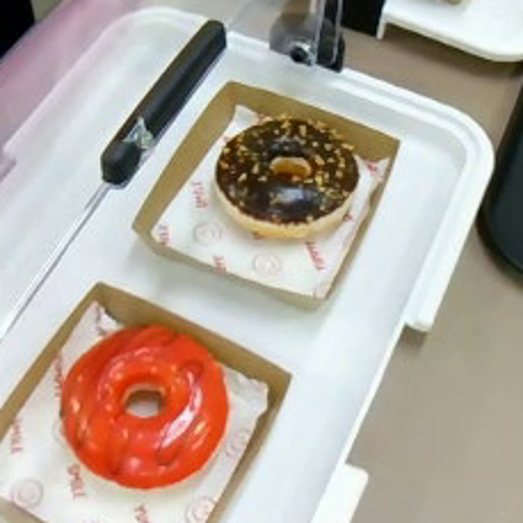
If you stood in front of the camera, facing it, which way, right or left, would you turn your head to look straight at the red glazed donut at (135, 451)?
Right
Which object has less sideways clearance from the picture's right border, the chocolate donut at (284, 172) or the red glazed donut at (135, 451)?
The chocolate donut
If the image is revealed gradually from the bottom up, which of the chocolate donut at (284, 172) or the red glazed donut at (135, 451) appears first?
The red glazed donut
